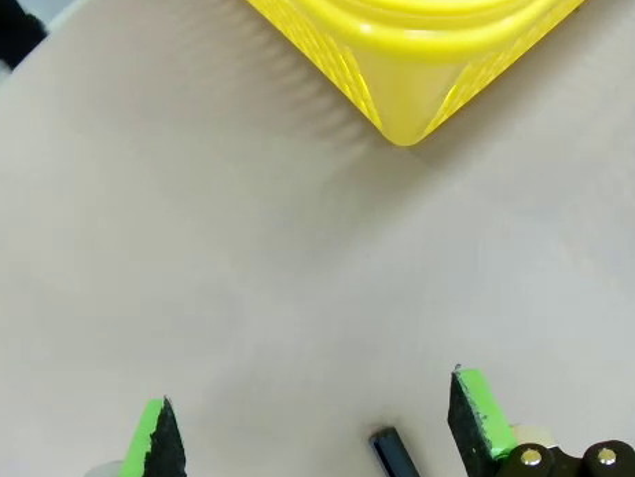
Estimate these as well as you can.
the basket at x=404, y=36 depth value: 0.090 m
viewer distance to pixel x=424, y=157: 0.272 m
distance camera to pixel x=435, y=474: 0.249 m
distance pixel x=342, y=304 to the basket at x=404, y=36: 0.192 m
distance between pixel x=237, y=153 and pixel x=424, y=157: 0.107 m
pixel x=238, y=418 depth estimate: 0.266 m
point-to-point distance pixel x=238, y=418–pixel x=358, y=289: 0.099 m
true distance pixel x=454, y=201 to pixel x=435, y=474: 0.152 m
